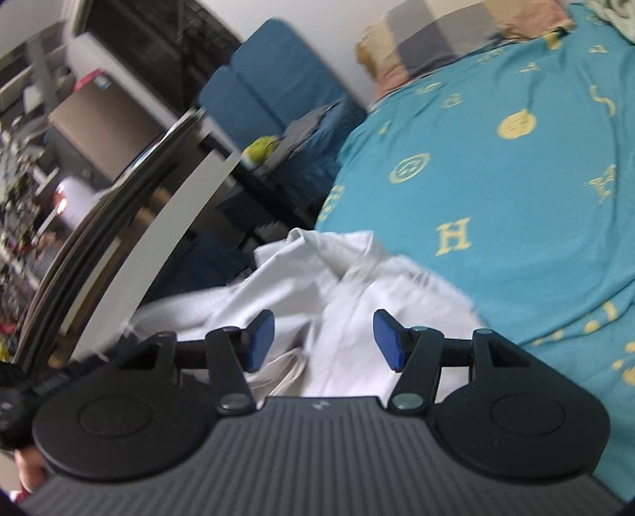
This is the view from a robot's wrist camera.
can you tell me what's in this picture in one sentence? a black gripper with blue tips is in front of a crumpled white cloth beside a bed with a teal cover, with a blue chair and a cluttered desk area behind.
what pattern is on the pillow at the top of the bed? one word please checked
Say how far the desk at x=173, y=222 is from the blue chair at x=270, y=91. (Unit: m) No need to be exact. Roughly 0.9 m
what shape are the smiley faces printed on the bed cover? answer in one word round
